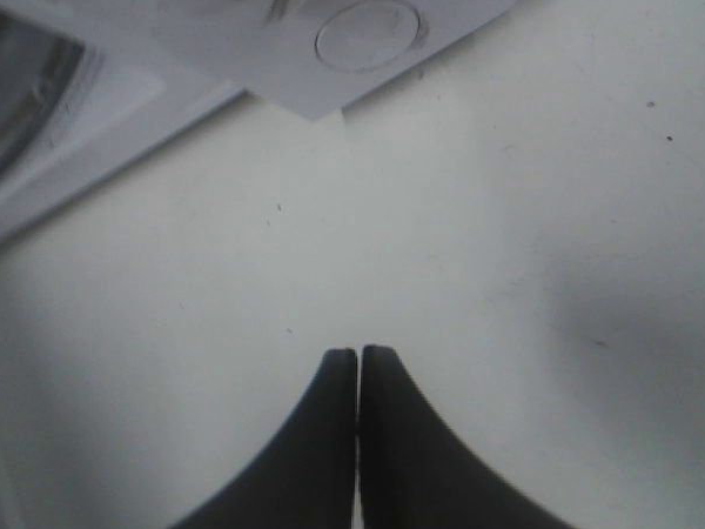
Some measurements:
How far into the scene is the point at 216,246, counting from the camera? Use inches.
11.2 in
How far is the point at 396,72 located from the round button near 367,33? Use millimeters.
28 mm
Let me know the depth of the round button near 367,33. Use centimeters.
19.0 cm
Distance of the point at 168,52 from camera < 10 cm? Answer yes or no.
no
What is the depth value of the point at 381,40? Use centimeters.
19.5 cm
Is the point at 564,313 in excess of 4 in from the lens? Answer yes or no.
yes
